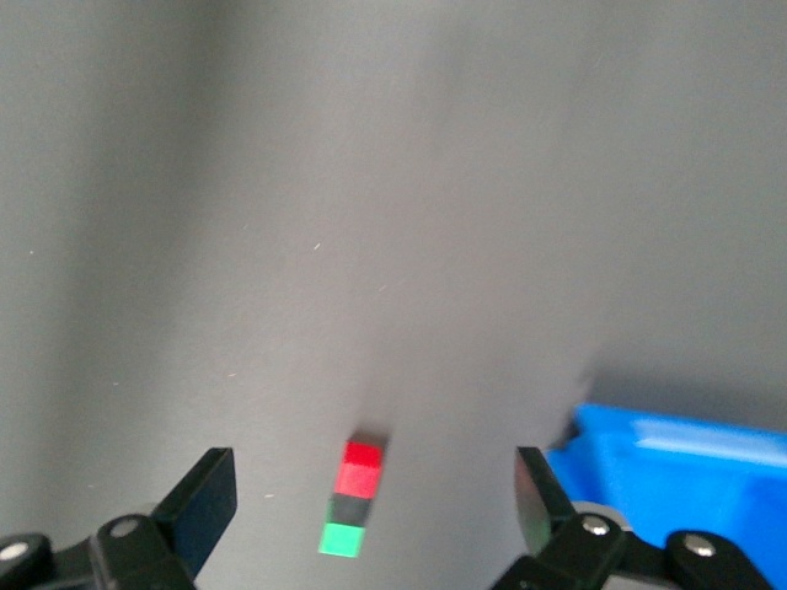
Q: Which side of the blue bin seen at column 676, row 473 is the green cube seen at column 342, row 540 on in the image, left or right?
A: left
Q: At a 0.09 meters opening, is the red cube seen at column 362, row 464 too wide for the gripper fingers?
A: no
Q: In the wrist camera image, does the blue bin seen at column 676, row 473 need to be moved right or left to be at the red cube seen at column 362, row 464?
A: left
